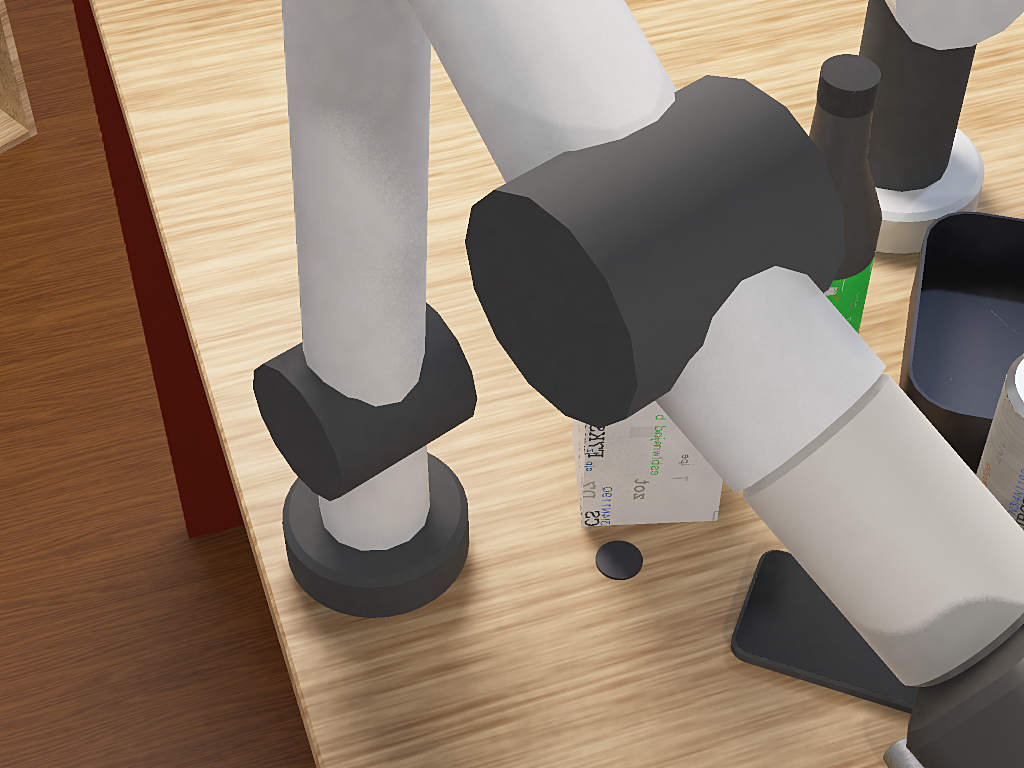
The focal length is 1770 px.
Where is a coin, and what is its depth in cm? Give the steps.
Position in the image: (619, 560)
Edge pixels: (595, 560), (642, 560)
Size in the image = 642 − 595 = 47 px
Actual size ≈ 2.6 cm
Distance = focal length × actual size / size in the image = 1770 × 2.6 / 47 = 97.9 cm
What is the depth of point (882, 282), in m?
1.116
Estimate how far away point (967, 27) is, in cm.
101.4
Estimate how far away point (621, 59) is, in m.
0.517
